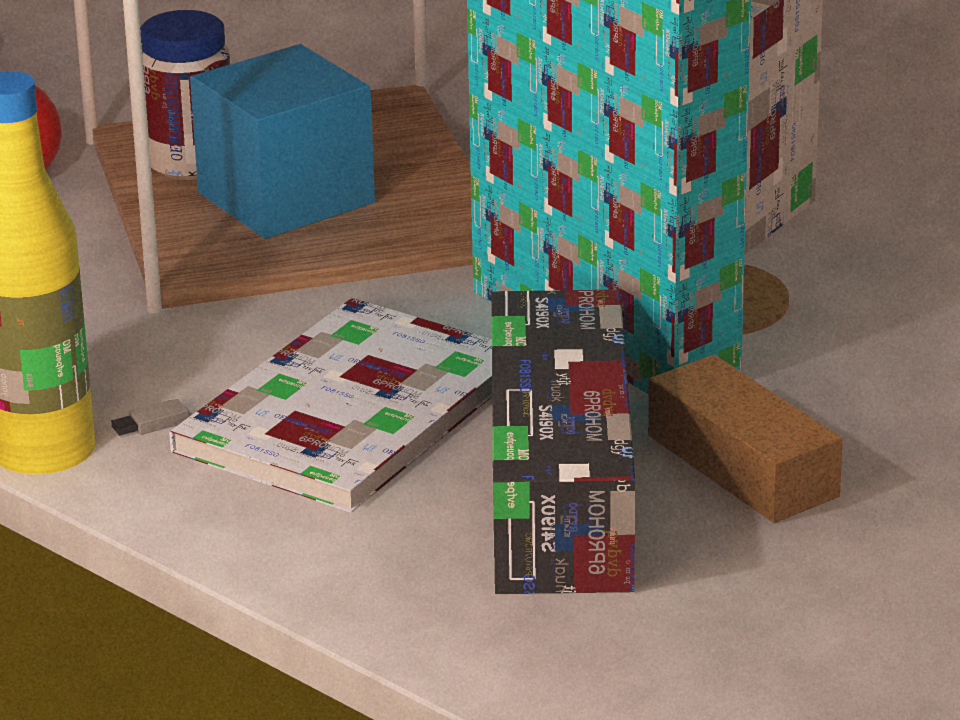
the box at (283, 140) how wide
0.12 m.
need distance the plug at (151, 418) to the box at (283, 140)
0.24 m.
